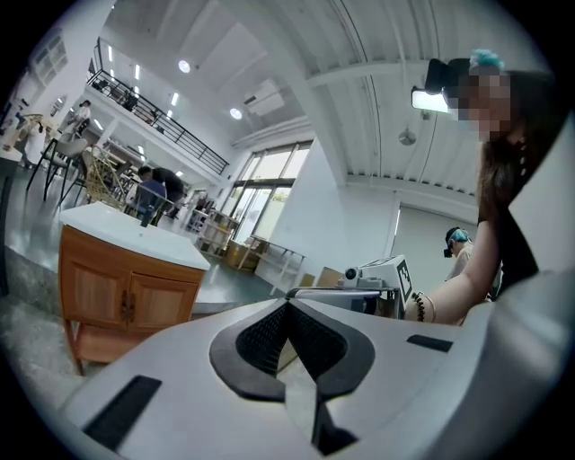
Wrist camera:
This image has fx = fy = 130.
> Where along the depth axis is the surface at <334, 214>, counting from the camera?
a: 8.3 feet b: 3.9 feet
a
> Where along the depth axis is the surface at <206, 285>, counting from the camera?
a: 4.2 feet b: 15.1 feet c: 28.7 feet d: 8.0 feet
a
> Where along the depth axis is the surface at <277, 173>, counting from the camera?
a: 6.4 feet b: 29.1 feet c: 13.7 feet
c
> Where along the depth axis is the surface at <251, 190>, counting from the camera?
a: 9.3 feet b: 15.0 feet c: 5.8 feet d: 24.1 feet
b
